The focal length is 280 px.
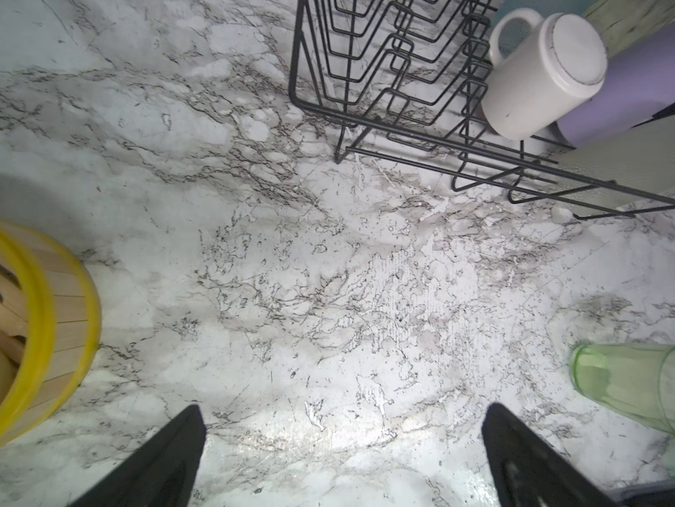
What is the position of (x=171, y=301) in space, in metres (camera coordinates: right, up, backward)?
(-0.149, -0.040, -0.252)

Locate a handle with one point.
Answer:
[494, 49]

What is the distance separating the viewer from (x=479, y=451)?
0.990 feet

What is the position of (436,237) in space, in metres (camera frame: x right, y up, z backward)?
(0.115, 0.017, -0.326)

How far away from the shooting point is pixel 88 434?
22.5 cm

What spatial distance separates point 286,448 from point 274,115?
12.02 inches

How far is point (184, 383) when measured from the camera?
246mm

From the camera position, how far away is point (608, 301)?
37.3 centimetres

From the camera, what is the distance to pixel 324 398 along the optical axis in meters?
0.272

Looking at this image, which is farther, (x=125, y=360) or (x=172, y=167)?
(x=172, y=167)

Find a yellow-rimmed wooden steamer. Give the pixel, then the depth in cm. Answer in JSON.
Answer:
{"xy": [34, 316], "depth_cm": 17.9}

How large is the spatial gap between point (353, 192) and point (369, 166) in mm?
36

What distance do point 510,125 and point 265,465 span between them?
41.1 cm

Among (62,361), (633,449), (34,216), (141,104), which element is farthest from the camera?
(633,449)

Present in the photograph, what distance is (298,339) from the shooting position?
274 millimetres

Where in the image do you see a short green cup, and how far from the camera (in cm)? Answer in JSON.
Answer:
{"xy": [647, 391], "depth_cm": 26.3}

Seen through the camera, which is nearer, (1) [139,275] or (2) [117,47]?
(1) [139,275]

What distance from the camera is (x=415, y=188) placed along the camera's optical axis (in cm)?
32.7

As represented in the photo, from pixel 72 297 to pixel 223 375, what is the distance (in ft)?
0.415

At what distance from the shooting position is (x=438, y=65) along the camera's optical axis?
1.166 feet
